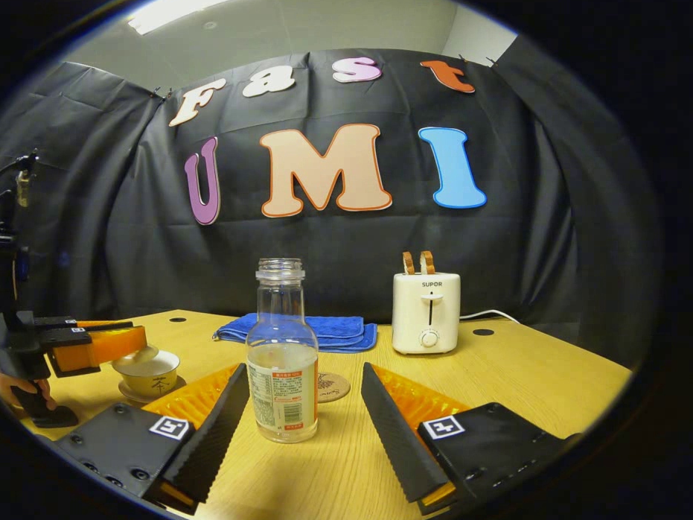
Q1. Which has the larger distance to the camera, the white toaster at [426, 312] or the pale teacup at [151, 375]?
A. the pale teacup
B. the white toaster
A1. B

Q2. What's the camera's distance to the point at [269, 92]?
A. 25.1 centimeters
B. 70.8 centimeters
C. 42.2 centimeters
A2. B

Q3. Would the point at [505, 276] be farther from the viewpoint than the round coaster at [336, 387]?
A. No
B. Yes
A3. B

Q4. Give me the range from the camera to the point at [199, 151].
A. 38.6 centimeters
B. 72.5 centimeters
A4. B

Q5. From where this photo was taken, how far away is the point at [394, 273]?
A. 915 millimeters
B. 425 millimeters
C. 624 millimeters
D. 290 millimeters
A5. C

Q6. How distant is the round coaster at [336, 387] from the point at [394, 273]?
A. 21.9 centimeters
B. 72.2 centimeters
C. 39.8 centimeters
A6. C

